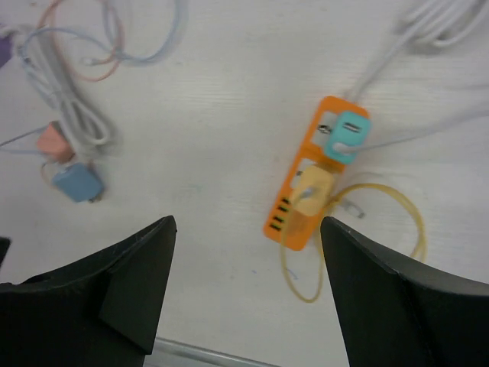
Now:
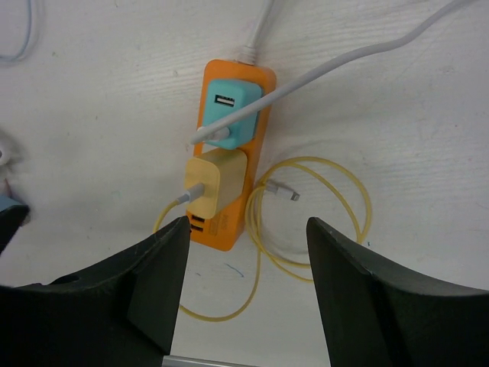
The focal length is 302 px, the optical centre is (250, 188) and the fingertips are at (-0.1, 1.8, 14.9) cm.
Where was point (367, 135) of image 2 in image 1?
[432, 175]
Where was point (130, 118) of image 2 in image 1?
[231, 127]
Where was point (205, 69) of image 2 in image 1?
[321, 101]
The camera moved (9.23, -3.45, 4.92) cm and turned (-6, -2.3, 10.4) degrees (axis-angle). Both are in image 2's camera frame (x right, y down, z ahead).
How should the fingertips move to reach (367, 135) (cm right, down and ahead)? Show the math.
In image 1: (432, 175)
Lens distortion: small
Without the rotation = (432, 175) rotated by (6, 2.3, -10.4) degrees = (443, 107)
Shift in x = 443 − 367 = 76 px
Pixels from centre = 443 − 250 = 193 px
Depth = (focal length × move right − pixels from centre × move ahead) / shift = (302 × 9.23 − 193 × 4.92) / 76 = (2787.46 − 949.56) / 76 = 1837.9 / 76 = 24.2 cm
Right of the camera = (x − centre x) × depth / focal length = (367 − 250) × 24.2 / 302 = 9.4 cm
Down from the camera = (y − centre y) × depth / focal length = (135 − 188) × 24.2 / 302 = -4.2 cm
Offset = (right, down, depth) − fingertips = (9.4, -4.2, 24.2) − (-0.1, 1.8, 14.9) = (9.5, -6.0, 9.3) cm
Would closing now pinch that exact spot? no
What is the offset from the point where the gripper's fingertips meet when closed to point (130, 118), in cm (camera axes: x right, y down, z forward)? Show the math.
In image 1: (231, 127)
Lens distortion: small
Without the rotation = (231, 127) rotated by (6, 2.3, -10.4) degrees = (229, 97)
Shift in x = 229 − 130 = 99 px
Pixels from centre = 229 − 250 = -21 px
Depth = (focal length × move right − pixels from centre × move ahead) / shift = (302 × 9.23 − (-21) × 4.92) / 99 = (2787.46 − (-103.32)) / 99 = 2890.78 / 99 = 29.2 cm
Right of the camera ≈ -11.8 cm
Down from the camera ≈ -6.8 cm
Offset = (right, down, depth) − fingertips = (-11.8, -6.8, 29.2) − (-0.1, 1.8, 14.9) = (-11.7, -8.6, 14.3) cm
Would closing now pinch that exact spot? no
